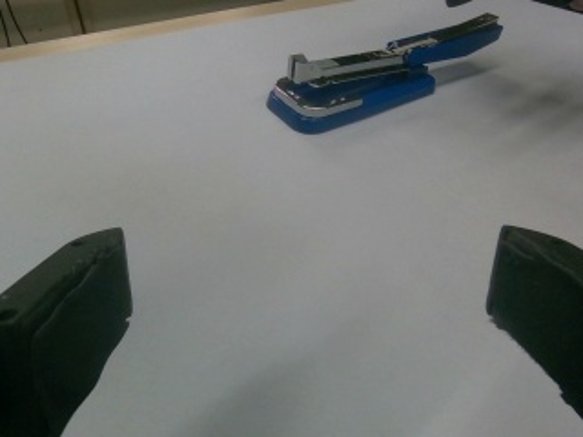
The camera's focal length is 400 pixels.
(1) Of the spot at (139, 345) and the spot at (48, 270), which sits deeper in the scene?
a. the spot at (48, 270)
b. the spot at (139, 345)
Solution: b. the spot at (139, 345)
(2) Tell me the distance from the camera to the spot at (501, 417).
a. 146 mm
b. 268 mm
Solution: a. 146 mm
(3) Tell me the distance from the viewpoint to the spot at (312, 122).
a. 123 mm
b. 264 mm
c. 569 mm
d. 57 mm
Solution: b. 264 mm
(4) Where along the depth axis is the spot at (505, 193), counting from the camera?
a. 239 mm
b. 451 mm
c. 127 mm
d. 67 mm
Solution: a. 239 mm
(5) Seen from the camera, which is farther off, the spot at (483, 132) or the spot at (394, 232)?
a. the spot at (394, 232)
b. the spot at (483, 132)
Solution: b. the spot at (483, 132)
